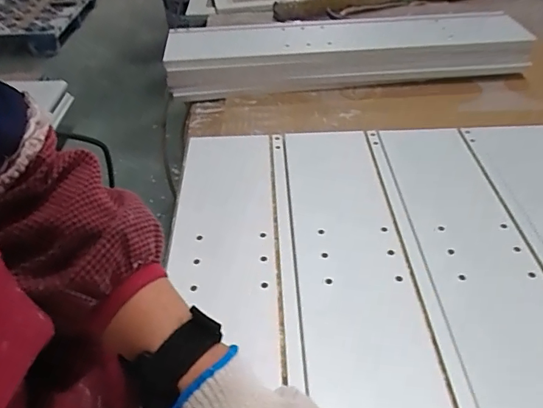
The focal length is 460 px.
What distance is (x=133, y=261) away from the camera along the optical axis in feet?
0.894

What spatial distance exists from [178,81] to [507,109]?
48.2 cm

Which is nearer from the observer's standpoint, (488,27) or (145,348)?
(145,348)

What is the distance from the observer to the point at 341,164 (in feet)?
1.833

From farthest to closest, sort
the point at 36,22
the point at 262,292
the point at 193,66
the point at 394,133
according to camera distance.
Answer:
the point at 36,22 → the point at 193,66 → the point at 394,133 → the point at 262,292

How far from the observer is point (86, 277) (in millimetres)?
251

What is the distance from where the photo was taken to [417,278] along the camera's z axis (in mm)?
422

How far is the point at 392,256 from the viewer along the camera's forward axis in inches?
17.31

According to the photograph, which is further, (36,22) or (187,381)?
(36,22)

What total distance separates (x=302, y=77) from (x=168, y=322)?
1.632 ft

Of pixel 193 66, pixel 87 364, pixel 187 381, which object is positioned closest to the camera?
pixel 187 381

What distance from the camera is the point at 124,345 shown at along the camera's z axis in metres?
0.265

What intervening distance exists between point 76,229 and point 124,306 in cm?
5.2

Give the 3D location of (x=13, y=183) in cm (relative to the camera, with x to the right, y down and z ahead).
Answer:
(-14.1, -1.1, 25.2)

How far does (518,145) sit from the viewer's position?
594 millimetres

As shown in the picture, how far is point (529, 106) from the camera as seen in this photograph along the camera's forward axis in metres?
0.674

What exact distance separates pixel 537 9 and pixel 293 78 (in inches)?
27.18

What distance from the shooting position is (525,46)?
675mm

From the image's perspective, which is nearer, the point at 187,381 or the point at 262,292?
the point at 187,381

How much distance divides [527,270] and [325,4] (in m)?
0.711

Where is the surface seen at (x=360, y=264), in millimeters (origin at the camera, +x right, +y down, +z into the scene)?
(83, 57, 433)

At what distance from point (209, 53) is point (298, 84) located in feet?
0.482

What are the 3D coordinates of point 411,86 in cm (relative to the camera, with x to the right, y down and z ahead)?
(21.4, -18.0, 70.6)
